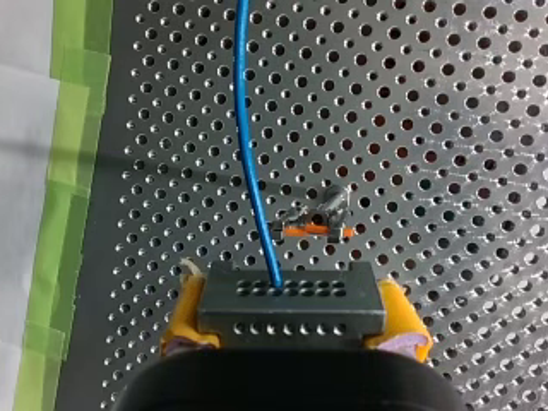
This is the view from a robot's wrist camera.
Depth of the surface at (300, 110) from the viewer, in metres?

Roughly 0.386 metres.

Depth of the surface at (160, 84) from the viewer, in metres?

Roughly 0.402 metres.

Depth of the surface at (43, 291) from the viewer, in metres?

Roughly 0.444 metres.

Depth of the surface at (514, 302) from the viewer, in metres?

Roughly 0.365 metres.

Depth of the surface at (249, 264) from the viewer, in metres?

Roughly 0.406 metres.

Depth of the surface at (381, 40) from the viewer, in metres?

Roughly 0.365 metres.

